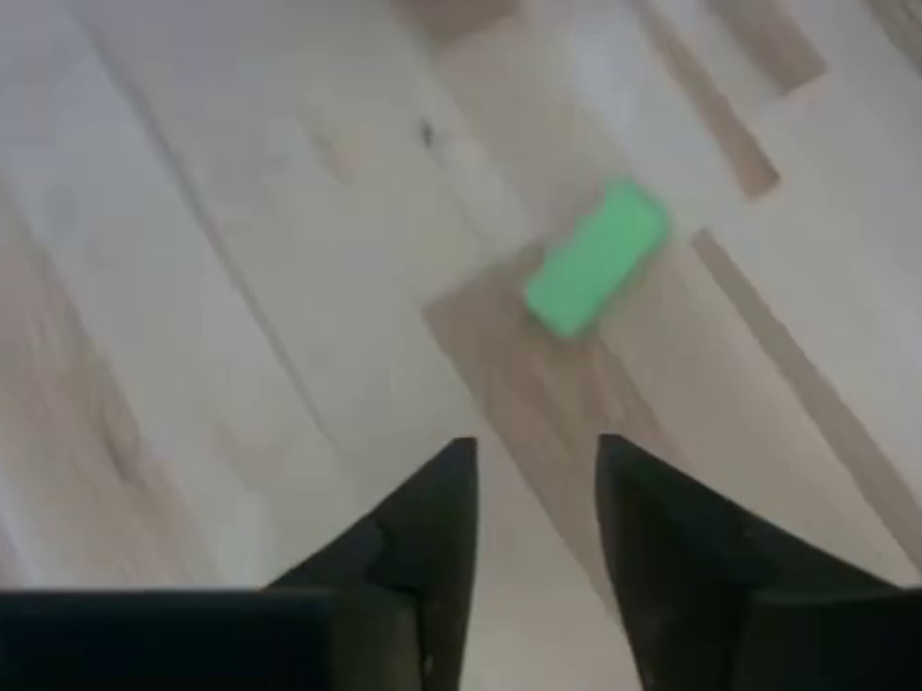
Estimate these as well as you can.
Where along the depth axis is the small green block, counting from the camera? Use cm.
19.6
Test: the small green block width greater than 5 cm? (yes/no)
no
